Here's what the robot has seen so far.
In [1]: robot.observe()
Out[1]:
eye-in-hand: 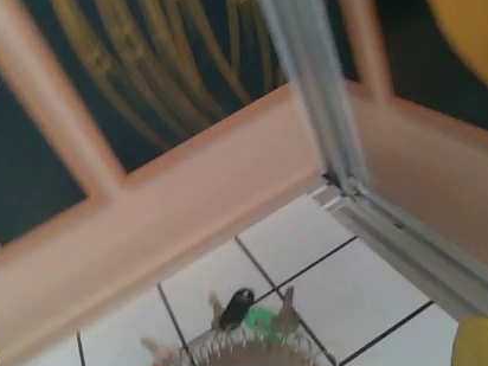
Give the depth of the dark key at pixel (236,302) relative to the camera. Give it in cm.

45.1 centimeters

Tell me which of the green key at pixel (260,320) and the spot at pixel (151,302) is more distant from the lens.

the spot at pixel (151,302)

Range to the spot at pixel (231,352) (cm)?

41.1 centimeters

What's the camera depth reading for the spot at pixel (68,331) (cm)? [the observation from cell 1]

50.1 centimeters

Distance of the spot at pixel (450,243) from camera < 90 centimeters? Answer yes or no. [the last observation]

yes

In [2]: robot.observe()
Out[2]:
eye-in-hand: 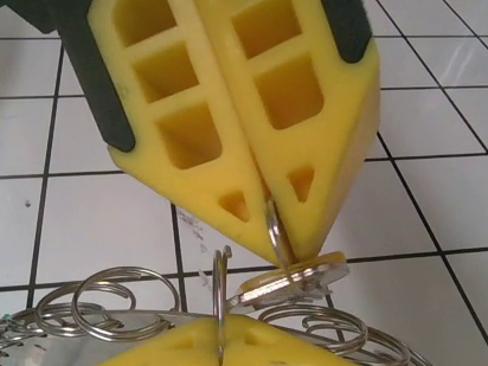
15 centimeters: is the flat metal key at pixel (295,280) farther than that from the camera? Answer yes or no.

no

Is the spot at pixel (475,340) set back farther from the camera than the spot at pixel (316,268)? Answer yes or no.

yes

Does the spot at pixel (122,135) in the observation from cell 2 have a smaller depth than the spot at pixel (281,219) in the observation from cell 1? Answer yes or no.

yes

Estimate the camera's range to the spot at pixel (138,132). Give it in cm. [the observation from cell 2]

8.4 centimeters

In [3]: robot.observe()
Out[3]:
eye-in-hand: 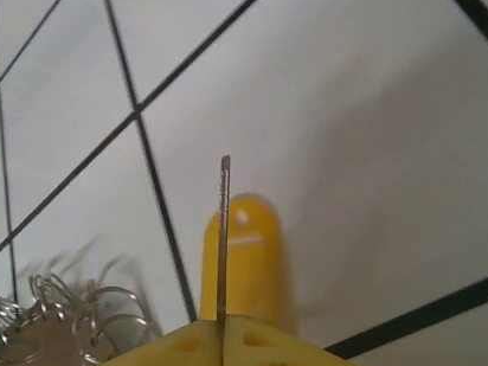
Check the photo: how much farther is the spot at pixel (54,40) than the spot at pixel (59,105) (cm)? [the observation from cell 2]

6.5 centimeters

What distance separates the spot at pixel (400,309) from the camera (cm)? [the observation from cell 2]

33.2 centimeters

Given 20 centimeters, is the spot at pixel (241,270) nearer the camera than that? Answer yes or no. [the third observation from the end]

no

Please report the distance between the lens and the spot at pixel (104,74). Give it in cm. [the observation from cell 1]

43.5 centimeters

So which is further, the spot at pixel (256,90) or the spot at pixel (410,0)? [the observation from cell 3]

the spot at pixel (256,90)

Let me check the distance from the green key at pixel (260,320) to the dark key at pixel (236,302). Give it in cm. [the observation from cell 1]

3.4 centimeters

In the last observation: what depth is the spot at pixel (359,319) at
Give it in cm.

10.4 centimeters

